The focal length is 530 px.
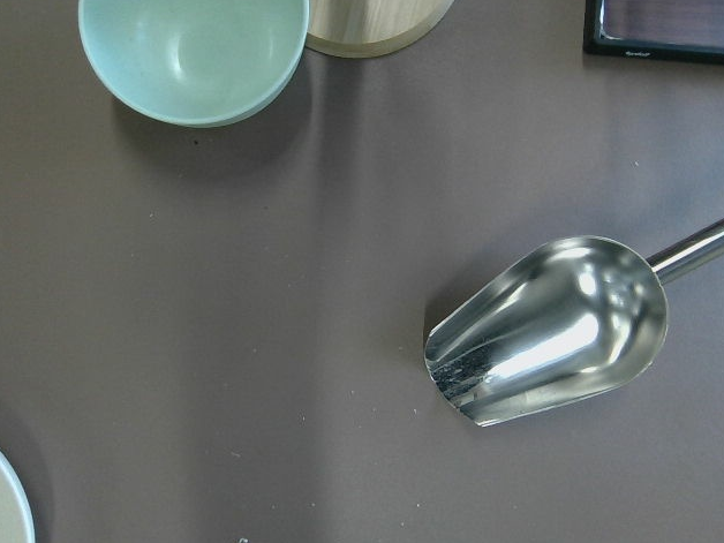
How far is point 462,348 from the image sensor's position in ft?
1.112

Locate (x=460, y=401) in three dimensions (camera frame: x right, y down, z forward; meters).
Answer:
(0.064, 0.084, 0.345)

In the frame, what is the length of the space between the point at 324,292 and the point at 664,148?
9.91 inches

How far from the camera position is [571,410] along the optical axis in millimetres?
355

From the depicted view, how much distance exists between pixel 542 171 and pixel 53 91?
0.339 meters

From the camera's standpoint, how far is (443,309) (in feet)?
1.179

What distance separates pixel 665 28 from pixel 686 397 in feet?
0.808

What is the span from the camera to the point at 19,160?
1.194ft

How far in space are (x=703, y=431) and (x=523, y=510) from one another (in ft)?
0.432

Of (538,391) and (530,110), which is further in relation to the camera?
(530,110)

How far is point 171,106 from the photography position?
1.107 feet

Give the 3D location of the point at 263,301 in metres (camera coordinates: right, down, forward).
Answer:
(-0.067, 0.020, 0.360)

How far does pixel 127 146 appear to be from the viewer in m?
0.364

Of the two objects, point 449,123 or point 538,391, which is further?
point 449,123

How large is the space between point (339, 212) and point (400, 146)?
0.201 ft

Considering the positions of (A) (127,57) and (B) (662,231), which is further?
(B) (662,231)

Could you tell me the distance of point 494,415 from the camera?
1.117 feet

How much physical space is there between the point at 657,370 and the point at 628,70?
205 millimetres

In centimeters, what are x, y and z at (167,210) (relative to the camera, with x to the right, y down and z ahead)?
(-13.2, -4.2, 36.2)

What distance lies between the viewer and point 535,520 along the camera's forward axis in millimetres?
353

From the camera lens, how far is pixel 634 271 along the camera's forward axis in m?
0.314
